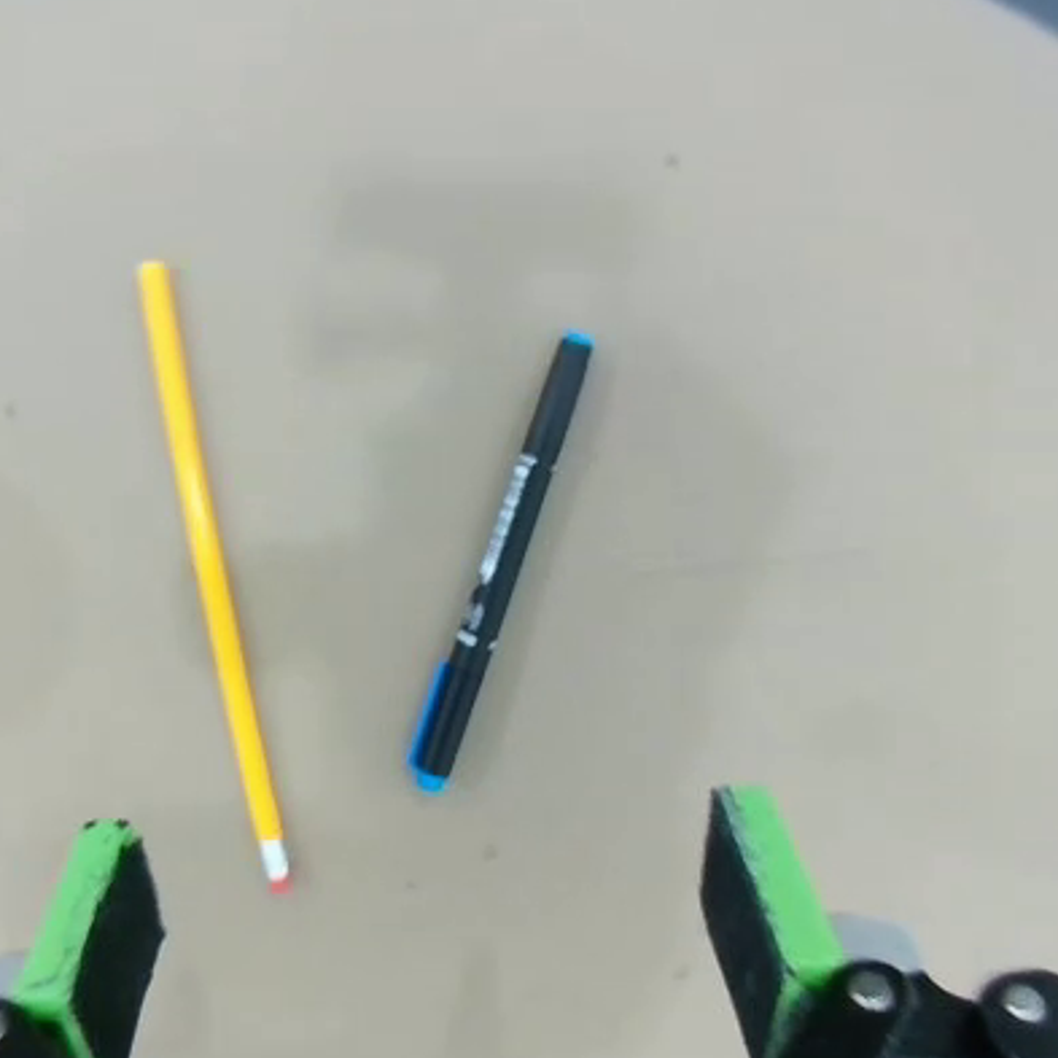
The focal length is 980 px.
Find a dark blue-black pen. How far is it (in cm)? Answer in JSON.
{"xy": [456, 682], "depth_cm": 26.7}
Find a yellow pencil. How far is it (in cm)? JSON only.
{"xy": [152, 278], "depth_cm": 24.5}
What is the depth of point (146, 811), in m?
0.29
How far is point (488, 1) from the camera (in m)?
0.23
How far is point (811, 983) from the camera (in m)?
0.09
